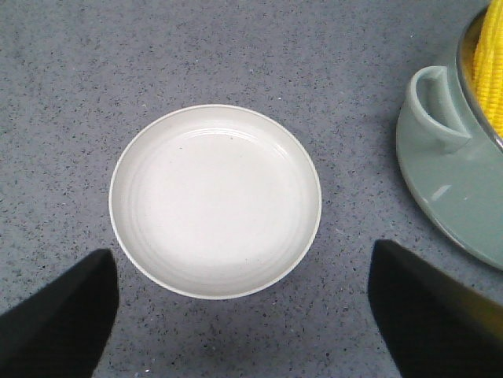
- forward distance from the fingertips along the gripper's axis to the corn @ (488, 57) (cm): 22.4
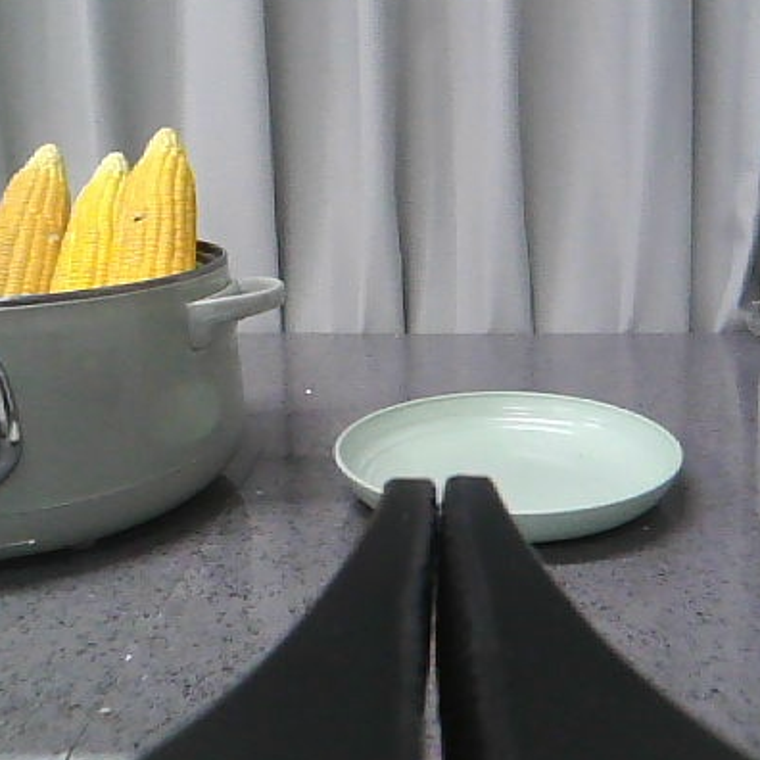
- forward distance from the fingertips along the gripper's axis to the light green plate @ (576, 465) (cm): 38.5
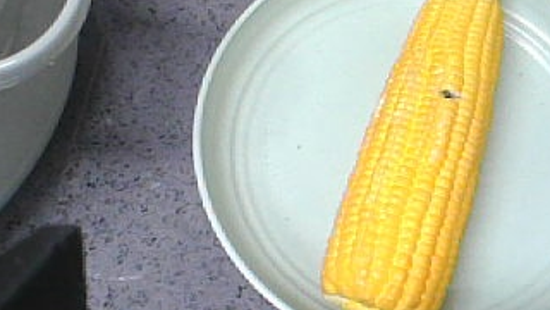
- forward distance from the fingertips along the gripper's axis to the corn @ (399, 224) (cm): 18.0
